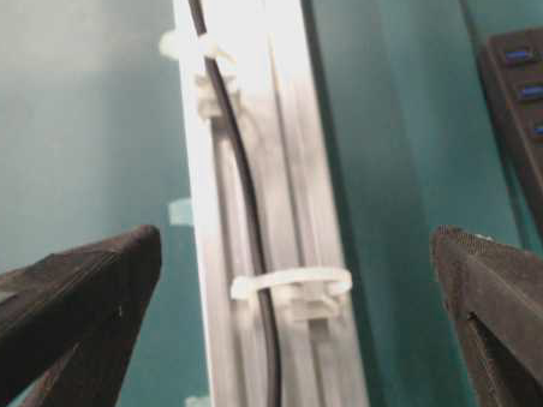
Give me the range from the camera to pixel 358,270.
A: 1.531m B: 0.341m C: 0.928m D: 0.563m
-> B
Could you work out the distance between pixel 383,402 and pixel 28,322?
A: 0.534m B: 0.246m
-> B
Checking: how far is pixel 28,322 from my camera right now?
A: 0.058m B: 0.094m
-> B
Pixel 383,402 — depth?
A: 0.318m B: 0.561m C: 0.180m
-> A
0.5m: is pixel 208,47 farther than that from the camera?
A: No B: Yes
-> A
